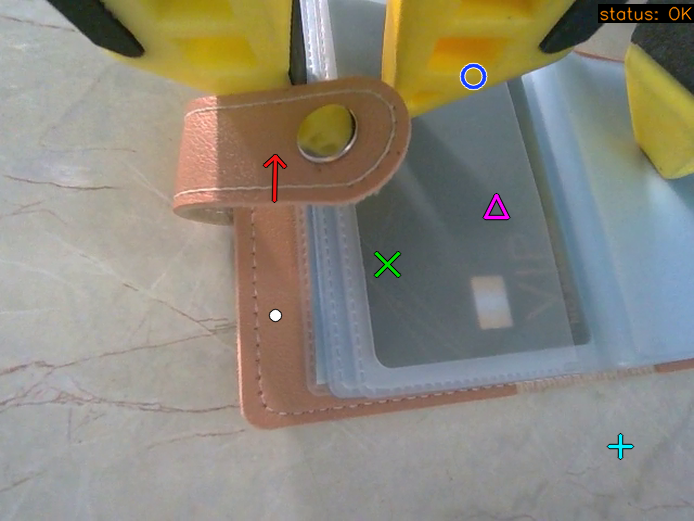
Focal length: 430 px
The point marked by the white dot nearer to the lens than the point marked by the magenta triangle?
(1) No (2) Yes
(2)

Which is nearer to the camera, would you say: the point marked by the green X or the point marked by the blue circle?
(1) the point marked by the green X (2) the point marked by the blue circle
(2)

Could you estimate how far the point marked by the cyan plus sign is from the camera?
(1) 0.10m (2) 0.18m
(1)

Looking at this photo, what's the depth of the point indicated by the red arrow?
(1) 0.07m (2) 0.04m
(1)

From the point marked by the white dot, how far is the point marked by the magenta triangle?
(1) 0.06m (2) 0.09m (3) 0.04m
(1)

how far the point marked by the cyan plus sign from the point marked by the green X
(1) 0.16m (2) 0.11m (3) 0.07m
(3)

